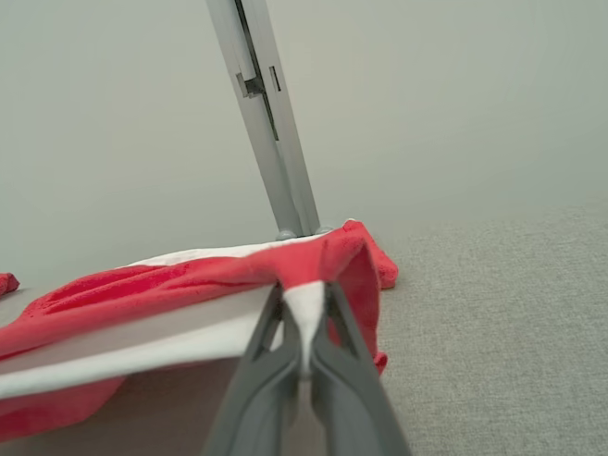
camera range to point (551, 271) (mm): 310
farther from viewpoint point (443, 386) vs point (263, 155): point (263, 155)
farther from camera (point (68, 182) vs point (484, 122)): point (68, 182)
